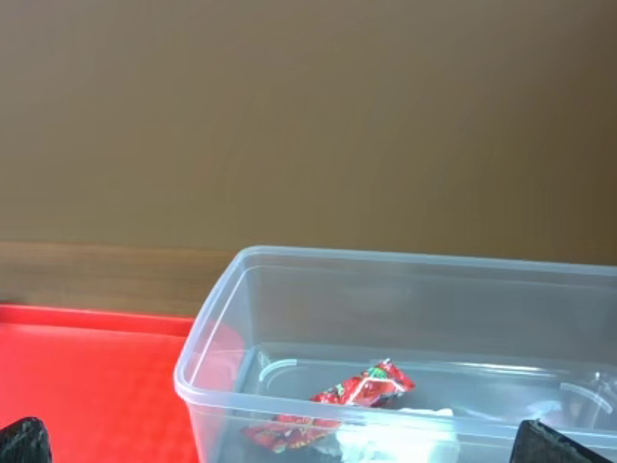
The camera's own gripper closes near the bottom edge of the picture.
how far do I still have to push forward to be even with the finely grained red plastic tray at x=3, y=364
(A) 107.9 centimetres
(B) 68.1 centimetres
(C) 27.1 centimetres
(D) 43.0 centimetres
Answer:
C
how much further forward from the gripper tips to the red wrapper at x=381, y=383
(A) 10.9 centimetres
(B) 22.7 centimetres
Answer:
B
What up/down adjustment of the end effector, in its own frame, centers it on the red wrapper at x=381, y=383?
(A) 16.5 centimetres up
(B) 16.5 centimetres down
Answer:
B
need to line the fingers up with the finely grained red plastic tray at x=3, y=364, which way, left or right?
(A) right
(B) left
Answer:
B
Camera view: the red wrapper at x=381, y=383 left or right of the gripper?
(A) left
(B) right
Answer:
B
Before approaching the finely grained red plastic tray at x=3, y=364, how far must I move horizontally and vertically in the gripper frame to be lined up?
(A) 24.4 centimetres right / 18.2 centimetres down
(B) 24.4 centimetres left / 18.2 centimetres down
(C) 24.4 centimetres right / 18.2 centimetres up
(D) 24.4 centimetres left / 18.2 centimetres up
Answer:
B
